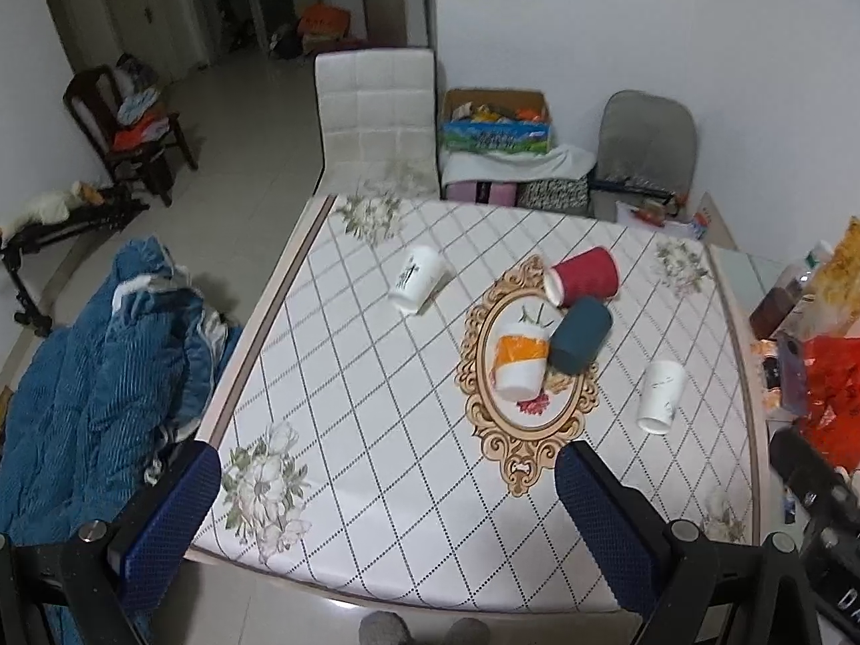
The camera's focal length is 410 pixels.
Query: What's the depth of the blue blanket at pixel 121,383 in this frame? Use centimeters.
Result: About 83.7 centimeters.
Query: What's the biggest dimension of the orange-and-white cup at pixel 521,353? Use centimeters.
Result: Roughly 10.5 centimeters at its longest.
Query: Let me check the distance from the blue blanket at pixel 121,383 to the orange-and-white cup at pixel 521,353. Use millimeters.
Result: Approximately 887 millimeters.
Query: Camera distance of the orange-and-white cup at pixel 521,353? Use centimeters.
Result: It's roughly 49.3 centimeters from the lens.
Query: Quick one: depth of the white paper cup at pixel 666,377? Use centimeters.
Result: Around 45.6 centimeters.
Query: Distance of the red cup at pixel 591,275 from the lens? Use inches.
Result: I'd say 22.0 inches.
